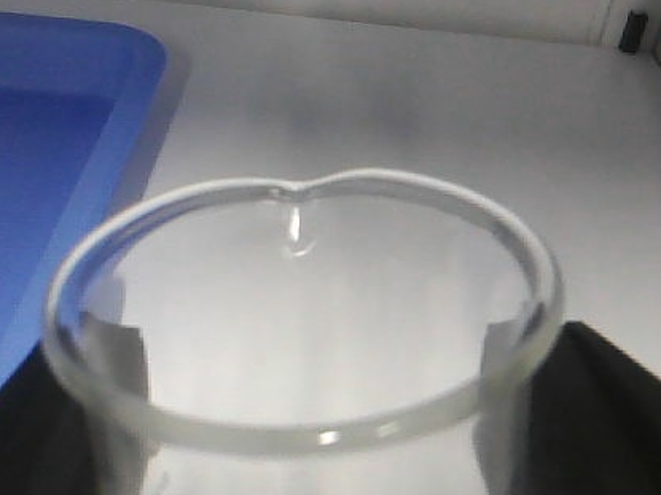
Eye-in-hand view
1. Can you tell me whether the spot at pixel (650, 433) or the spot at pixel (242, 18) is closer to the camera?
spot at pixel (650, 433)
2. What's the front-to-back distance from the spot at pixel (341, 430) to the spot at pixel (196, 292), relative to the camera, in millimetres?
38
3. Give me the range from the camera to the spot at pixel (257, 292). Use millimetres.
121
4. How far back from the lens is the spot at pixel (250, 62), in millimetres?
427
5. dist the spot at pixel (242, 18) to the spot at pixel (250, 62), in millimetres?
58
